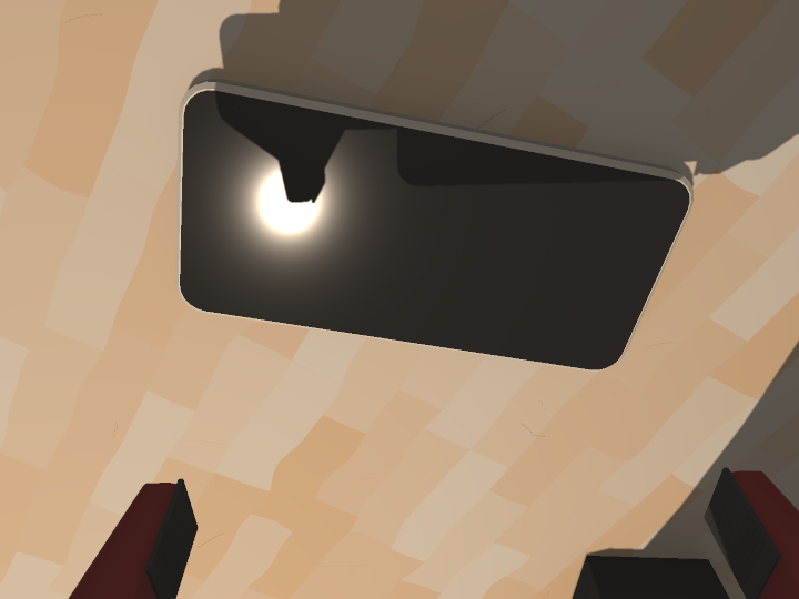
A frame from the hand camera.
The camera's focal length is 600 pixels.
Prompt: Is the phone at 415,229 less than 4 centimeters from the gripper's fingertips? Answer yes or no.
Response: No.

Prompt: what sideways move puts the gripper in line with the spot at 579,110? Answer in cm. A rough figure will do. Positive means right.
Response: +4

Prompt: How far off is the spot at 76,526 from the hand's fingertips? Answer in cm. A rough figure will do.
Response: 22

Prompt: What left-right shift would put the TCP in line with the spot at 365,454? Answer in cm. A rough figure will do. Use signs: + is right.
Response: -2

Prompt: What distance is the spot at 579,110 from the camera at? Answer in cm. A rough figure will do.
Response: 18

